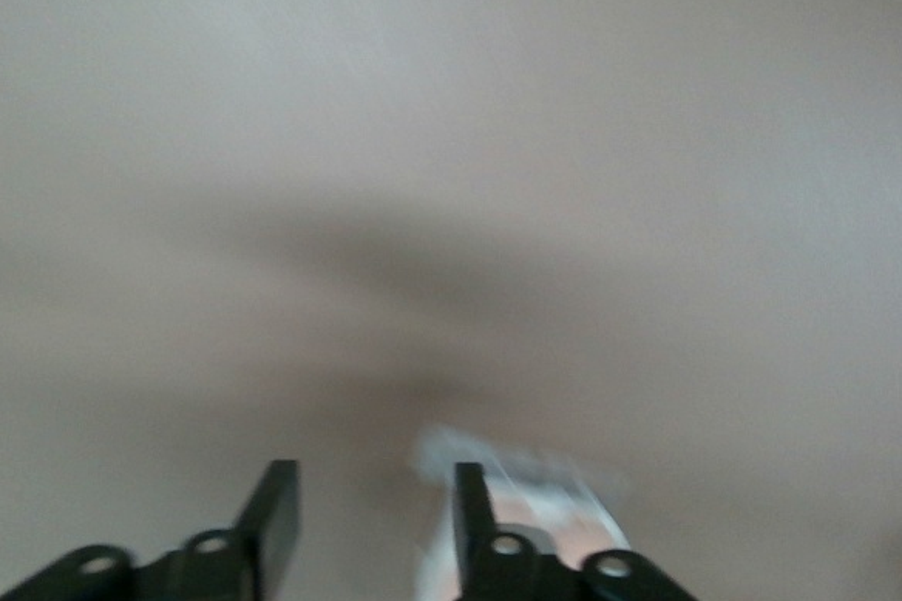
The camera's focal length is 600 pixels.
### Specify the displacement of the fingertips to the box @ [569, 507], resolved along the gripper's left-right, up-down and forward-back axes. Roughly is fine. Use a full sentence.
The move that takes the tool tip to the box @ [569, 507], in its own frame, is 10 cm to the right, 9 cm down and 18 cm forward.

